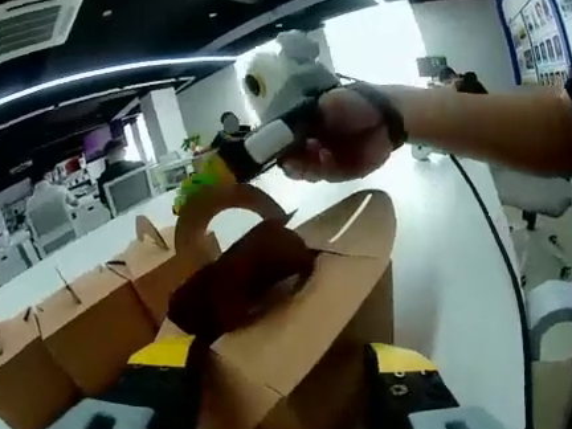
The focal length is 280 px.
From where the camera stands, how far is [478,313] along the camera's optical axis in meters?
0.178

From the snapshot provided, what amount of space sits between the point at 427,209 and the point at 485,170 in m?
0.239

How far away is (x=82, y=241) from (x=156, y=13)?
2.973 m

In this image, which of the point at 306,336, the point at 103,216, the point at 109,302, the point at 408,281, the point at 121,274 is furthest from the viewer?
the point at 103,216

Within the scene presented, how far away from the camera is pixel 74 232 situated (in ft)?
6.801

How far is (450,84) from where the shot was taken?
242.3 cm

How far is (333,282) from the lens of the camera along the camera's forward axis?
4.92 inches

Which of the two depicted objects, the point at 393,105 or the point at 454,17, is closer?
the point at 393,105

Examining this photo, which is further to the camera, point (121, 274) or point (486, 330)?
point (121, 274)

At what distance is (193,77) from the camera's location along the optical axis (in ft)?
16.383

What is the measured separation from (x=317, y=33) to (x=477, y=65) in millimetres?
2491

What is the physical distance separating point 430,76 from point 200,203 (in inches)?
160.01

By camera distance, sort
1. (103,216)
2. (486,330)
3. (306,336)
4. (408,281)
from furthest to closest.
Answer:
1. (103,216)
2. (408,281)
3. (486,330)
4. (306,336)

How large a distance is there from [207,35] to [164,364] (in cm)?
459.6

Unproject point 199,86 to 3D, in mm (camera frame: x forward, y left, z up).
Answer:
(5044, 1740, 2599)

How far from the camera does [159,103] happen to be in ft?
16.304

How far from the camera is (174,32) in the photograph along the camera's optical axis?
2.993 meters

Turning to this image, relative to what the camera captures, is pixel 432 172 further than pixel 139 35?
No

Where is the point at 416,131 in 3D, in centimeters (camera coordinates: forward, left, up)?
(23.2, -12.2, 7.7)

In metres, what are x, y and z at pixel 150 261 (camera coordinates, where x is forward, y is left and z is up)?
(0.224, 0.120, -0.042)

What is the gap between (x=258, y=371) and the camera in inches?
3.59

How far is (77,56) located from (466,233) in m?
3.889

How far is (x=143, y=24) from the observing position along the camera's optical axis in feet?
7.921
